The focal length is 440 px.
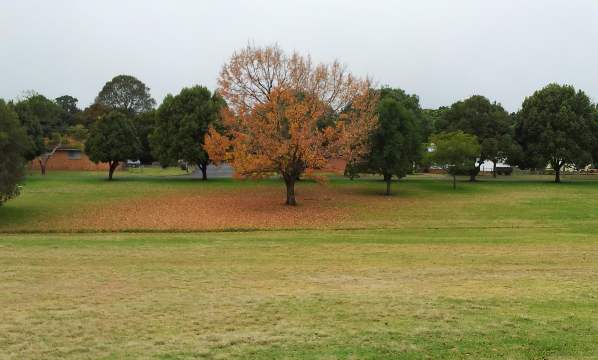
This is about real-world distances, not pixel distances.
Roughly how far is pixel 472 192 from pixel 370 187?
30.9 feet

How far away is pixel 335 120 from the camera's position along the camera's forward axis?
31734 mm

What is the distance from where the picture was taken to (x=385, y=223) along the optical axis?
23.4 metres

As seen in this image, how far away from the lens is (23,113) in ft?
174

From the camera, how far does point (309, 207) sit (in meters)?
29.4

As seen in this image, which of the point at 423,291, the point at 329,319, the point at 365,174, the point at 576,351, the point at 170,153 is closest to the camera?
the point at 576,351

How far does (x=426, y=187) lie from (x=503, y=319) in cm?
3981

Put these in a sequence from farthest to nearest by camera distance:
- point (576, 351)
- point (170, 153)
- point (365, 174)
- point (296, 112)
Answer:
point (170, 153) > point (365, 174) > point (296, 112) > point (576, 351)

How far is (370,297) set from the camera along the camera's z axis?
8.07 m

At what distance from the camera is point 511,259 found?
41.8 ft

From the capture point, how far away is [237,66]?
2945 centimetres

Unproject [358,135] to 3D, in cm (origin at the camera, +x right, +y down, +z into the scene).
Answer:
(417, -313, 3081)

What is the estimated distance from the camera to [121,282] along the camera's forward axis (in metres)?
9.62

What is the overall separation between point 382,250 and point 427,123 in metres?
47.9

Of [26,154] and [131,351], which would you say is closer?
[131,351]

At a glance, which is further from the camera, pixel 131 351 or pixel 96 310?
pixel 96 310

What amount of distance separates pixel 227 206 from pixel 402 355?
80.9 ft

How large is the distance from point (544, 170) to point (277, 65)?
6791 centimetres

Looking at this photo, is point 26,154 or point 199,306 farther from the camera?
point 26,154

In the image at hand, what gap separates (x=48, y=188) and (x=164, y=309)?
35752mm

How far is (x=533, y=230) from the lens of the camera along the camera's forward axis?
20797mm

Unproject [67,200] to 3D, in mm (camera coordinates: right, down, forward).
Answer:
(-15578, 1406, 29703)

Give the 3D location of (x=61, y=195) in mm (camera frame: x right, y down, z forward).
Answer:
(-17850, 1130, 33156)
